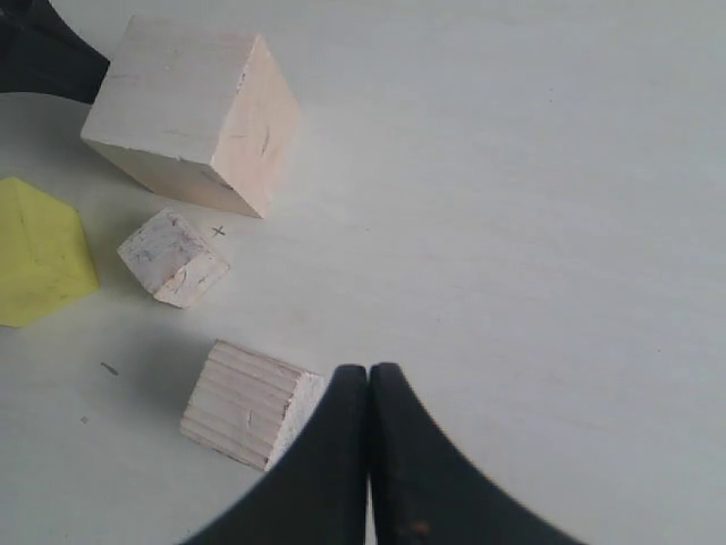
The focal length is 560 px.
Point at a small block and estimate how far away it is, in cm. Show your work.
Pixel: (170, 260)
Opposite edges: (140, 226), (203, 293)
Span in pixels = √((203 - 140)² + (293 - 226)²) = 92 px
Actual span ≈ 5.3 cm
Distance = focal length × actual span / span in pixels = 560 × 5.3 / 92 = 32.3 cm
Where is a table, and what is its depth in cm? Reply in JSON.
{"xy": [545, 227], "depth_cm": 32.4}
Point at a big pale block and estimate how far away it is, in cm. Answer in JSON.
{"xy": [182, 108], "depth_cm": 29.1}
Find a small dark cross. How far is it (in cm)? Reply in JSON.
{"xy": [218, 232], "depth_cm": 35.9}
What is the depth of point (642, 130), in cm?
33.0
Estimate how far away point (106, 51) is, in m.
0.415
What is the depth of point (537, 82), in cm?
35.0
